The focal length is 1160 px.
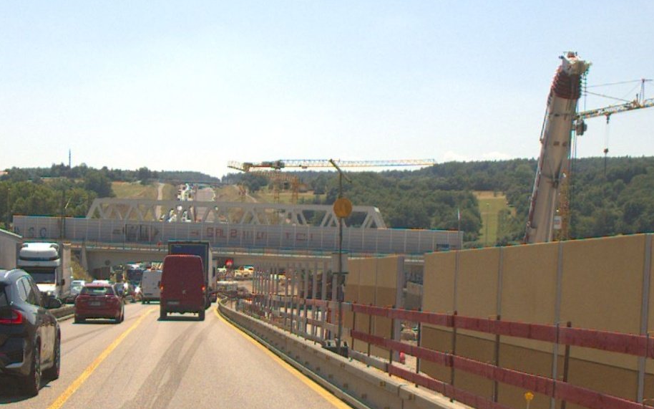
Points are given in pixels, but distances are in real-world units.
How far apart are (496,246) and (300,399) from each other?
1833 cm

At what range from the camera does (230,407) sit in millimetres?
14045

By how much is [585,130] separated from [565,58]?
278cm

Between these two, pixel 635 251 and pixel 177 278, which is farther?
pixel 177 278

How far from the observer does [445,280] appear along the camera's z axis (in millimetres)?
38758

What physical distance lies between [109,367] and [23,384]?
21.1 feet

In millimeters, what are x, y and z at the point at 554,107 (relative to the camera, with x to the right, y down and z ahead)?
(8643, -3516, 45720)

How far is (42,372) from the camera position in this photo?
1676 cm

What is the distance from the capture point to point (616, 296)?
939 inches

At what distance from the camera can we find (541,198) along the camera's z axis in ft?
154

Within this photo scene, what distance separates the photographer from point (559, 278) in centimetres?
2741

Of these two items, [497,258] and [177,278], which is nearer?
[497,258]

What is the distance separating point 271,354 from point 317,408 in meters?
11.1

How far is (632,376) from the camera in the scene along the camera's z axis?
74.9ft

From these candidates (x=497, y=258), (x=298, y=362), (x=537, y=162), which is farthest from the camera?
(x=537, y=162)

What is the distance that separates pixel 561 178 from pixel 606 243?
73.7 feet

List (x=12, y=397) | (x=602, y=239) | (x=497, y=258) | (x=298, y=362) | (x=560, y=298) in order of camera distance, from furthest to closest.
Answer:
(x=497, y=258), (x=560, y=298), (x=602, y=239), (x=298, y=362), (x=12, y=397)

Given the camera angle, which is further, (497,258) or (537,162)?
(537,162)

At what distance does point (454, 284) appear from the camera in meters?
37.7

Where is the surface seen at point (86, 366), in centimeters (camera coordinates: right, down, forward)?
(-430, 275, 2027)

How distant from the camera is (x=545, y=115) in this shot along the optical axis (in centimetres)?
4684

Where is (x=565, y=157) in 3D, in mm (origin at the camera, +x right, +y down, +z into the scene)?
(9202, -1673, 46335)

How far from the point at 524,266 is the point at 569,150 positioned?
56.3ft
